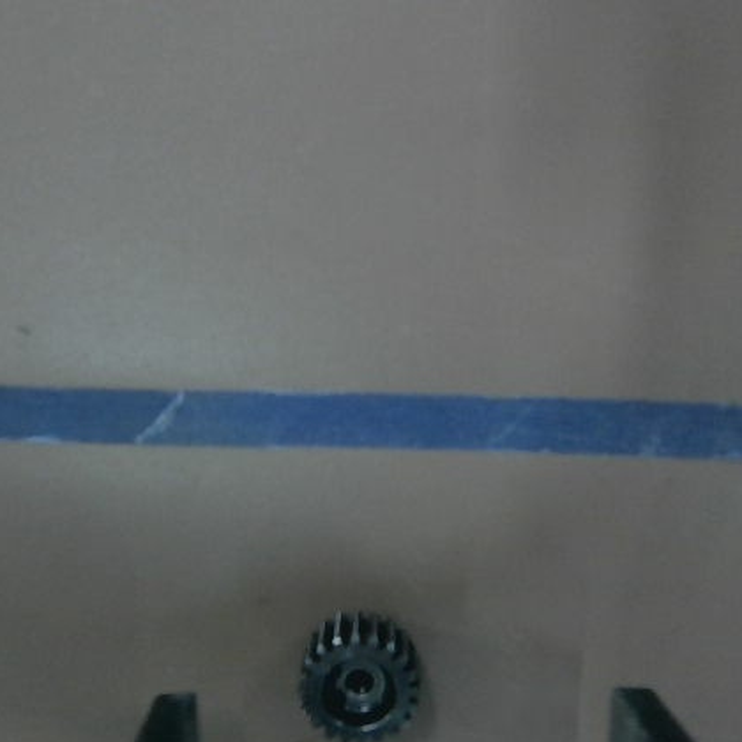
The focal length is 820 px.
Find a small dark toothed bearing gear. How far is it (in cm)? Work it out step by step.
Pixel: (361, 663)
Edge pixels: (302, 678), (419, 678)
Size in the image = 419 - 302 = 117 px
Physical size ≈ 2.1 cm
Distance = focal length · physical size / size in the image = 820 · 2.1 / 117 = 14.7 cm
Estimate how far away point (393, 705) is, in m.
0.148
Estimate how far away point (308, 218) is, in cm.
14.0
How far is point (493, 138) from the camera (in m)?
0.137
